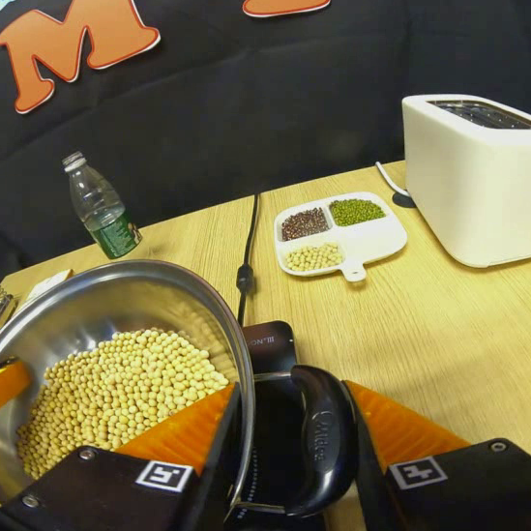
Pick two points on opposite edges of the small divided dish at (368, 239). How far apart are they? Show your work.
Actual span ≈ 15.3 cm
Edges: (276, 249), (404, 229)
Apparent span = √((404 − 276)² + (249 − 229)²) = 130 px
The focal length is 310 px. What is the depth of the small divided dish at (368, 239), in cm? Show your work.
Distance = focal length × actual span / apparent span = 310 × 15.3 / 130 = 36.5 cm
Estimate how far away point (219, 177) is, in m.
0.600
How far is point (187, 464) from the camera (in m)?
0.070
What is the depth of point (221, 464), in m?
0.075
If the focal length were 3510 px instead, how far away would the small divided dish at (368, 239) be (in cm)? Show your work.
Distance = focal length × actual span / apparent span = 3510 × 15.3 / 130 = 413.1 cm
